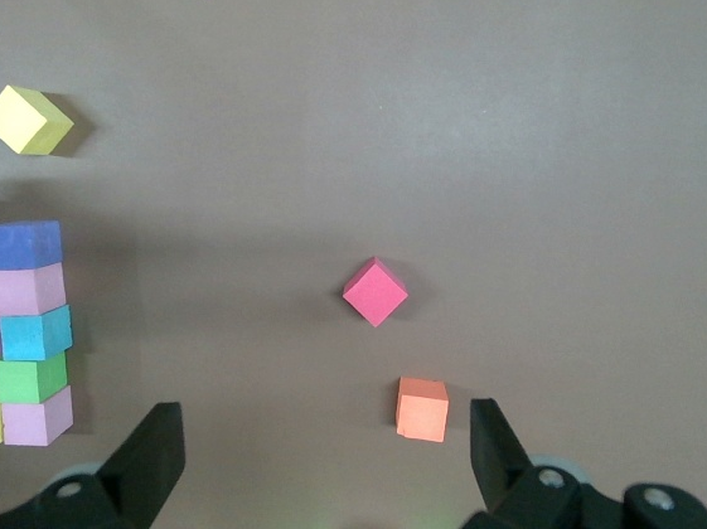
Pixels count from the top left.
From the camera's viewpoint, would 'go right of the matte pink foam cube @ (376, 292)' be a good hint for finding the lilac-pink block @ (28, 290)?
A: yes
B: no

B

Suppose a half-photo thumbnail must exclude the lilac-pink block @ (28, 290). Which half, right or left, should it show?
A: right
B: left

A

